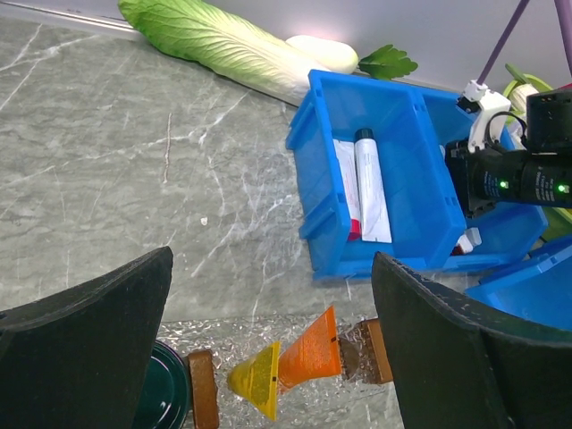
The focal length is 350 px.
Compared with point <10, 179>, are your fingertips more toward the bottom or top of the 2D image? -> bottom
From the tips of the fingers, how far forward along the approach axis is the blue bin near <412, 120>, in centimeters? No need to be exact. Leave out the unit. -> 31
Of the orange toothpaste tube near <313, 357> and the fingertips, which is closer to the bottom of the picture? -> the orange toothpaste tube near <313, 357>
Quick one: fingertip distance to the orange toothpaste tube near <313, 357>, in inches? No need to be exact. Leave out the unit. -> 6
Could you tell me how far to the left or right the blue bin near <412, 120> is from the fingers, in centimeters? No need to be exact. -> 17 right
